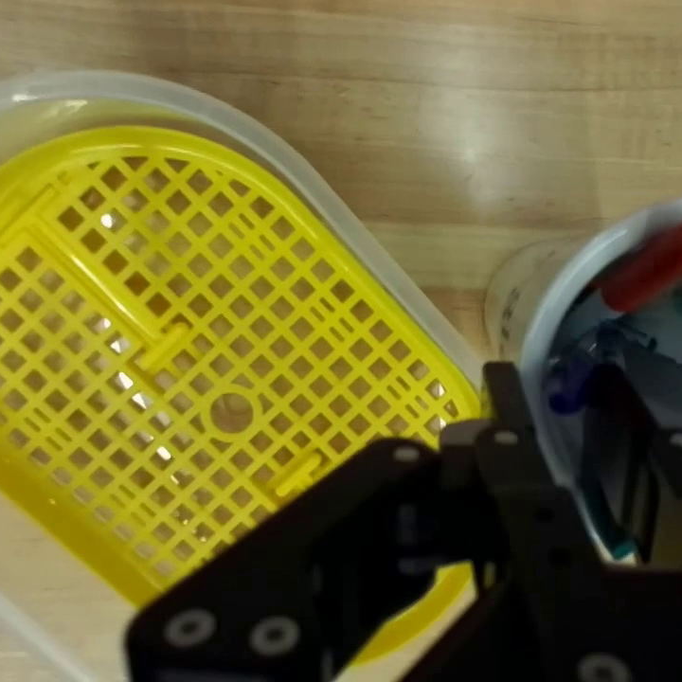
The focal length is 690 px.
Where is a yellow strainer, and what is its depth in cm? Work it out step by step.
Pixel: (174, 353)
Edge pixels: (11, 498), (315, 217)
Span in the image = √((315 - 11)² + (498 - 217)²) = 414 px
Physical span ≈ 16.5 cm
Depth = focal length × physical span / span in the image = 690 × 16.5 / 414 = 27.5 cm
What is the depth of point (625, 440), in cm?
14.0
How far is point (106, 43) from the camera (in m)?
0.262
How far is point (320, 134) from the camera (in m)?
0.275
